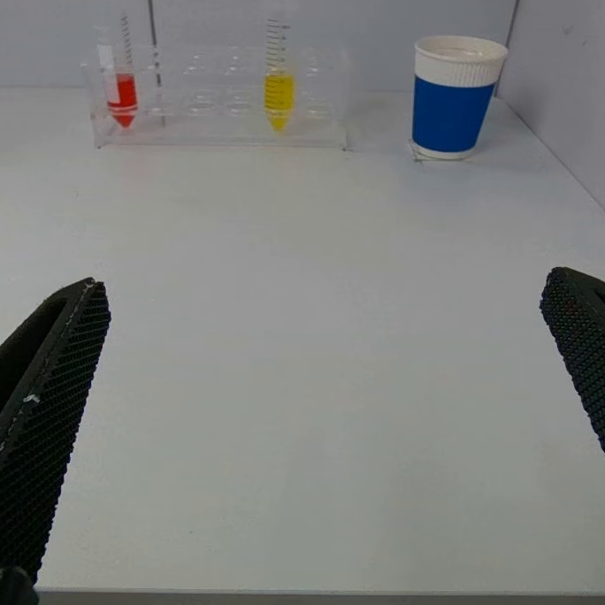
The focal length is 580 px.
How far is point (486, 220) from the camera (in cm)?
44.2
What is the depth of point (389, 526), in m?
0.238
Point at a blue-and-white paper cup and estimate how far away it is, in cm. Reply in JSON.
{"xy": [459, 61], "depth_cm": 46.3}
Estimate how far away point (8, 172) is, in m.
0.498
